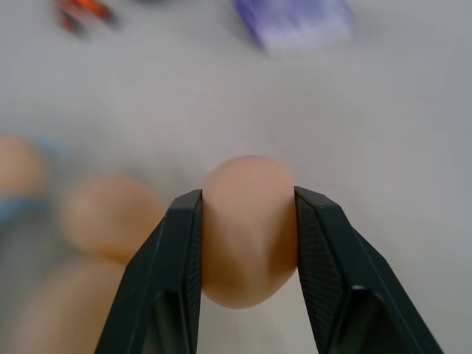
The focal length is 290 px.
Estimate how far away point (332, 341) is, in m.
0.065
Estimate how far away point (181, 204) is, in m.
0.079
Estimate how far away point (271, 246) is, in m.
0.083
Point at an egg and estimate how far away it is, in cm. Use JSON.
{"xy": [249, 245], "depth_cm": 8.1}
